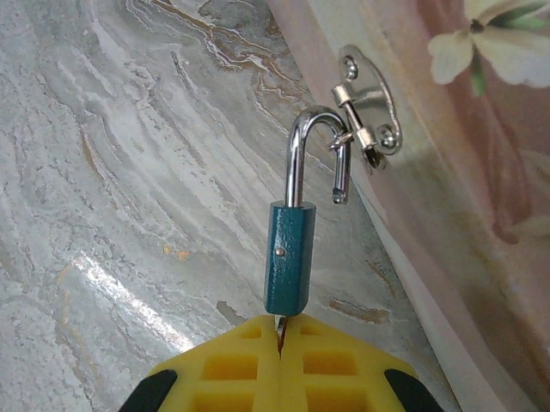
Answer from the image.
Operator: From where the camera is, is the point at [301, 342] the more distant one compared to the point at [150, 46]? Reply YES or NO.
Robot: NO
Operator: How far does the point at [32, 161] lie from the point of view of this shot? A rough figure will do. Tell me briefly.
Robot: About 15 cm.
Operator: How far does the point at [16, 68] lie from the point of view of this shot? A rough figure will do. Answer in a sentence.
Robot: It's roughly 16 cm from the lens.
Operator: how about the point at [150, 119], is it farther than 10 cm from the camera
Reply YES or NO.
Robot: YES
Operator: What's the camera depth reading for the point at [46, 117]? A rough figure will do. Tell me briefly.
Robot: About 16 cm from the camera.
Operator: Please tell me the depth of the point at [165, 221] as seen from the camera. A rough figure will do. Answer in a sentence.
Robot: I'd say 15 cm.
